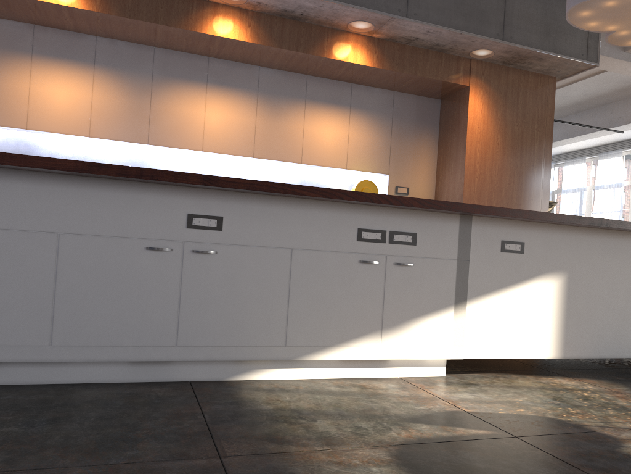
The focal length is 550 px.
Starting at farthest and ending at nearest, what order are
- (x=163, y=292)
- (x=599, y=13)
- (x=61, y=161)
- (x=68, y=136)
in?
1. (x=68, y=136)
2. (x=599, y=13)
3. (x=163, y=292)
4. (x=61, y=161)

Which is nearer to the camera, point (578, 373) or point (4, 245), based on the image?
point (4, 245)

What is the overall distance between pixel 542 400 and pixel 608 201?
42.3 feet

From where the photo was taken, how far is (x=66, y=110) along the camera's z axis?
4729mm

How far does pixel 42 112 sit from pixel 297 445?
13.6 feet

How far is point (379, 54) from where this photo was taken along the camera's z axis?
16.9ft

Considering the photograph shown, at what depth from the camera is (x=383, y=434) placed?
6.52 feet

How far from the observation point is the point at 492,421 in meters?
2.24

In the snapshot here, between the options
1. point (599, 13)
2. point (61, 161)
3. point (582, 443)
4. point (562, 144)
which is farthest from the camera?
point (562, 144)

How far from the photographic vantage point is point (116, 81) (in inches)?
192

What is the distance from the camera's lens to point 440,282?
9.82 ft

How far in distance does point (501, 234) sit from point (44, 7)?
3888 mm

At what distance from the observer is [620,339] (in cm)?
346

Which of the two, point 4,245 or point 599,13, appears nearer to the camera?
point 4,245

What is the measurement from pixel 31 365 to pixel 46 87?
3209mm

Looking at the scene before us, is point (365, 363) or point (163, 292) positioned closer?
point (163, 292)

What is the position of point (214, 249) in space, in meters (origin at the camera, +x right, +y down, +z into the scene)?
(-0.59, 0.00, 2.56)

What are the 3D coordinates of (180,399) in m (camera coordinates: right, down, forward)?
(-0.66, 0.62, 2.28)

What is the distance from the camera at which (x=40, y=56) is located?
15.3 feet

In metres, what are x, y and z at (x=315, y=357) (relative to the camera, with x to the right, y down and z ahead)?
(-0.12, 0.54, 2.75)

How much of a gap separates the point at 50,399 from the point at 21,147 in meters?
3.48

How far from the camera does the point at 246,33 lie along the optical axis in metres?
4.72

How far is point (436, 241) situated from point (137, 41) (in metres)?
3.50
